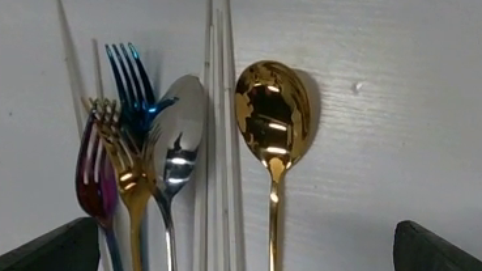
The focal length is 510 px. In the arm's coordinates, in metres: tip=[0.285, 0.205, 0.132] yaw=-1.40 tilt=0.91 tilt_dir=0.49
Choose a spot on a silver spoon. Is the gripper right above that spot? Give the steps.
Silver spoon: pixel (175, 136)
Going straight down, the gripper lands at: (340, 200)
Error right in the picture: about -0.090 m
Error up in the picture: about 0.033 m
Picture right, in the arm's axes = (cos(yaw), sin(yaw)) = (cos(-1.40), sin(-1.40)) = (0.170, -0.985)
Picture up, in the arm's axes = (-sin(yaw), cos(yaw)) = (0.985, 0.170)
Move = error right * picture right + error up * picture up = -0.090 * (0.170, -0.985) + 0.033 * (0.985, 0.170) = (0.017, 0.094) m
Target = tip + move = (0.285, 0.205) + (0.017, 0.094) = (0.302, 0.299) m
Length of the move = sqrt(0.017^2 + 0.094^2) = 0.096 m
Lined up (within 0.02 m)? 0.096 >= 0.02, so no
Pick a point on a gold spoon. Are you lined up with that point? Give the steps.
Gold spoon: pixel (273, 111)
Going straight down, the gripper lands at: (340, 200)
Error right in the picture: about -0.027 m
Error up in the picture: about 0.043 m
Picture right, in the arm's axes = (cos(yaw), sin(yaw)) = (cos(-1.40), sin(-1.40)) = (0.170, -0.985)
Picture up, in the arm's axes = (-sin(yaw), cos(yaw)) = (0.985, 0.170)
Move = error right * picture right + error up * picture up = -0.027 * (0.170, -0.985) + 0.043 * (0.985, 0.170) = (0.038, 0.034) m
Target = tip + move = (0.285, 0.205) + (0.038, 0.034) = (0.323, 0.239) m
Length of the move = sqrt(0.038^2 + 0.034^2) = 0.051 m
Lined up (within 0.02 m)? 0.051 >= 0.02, so no
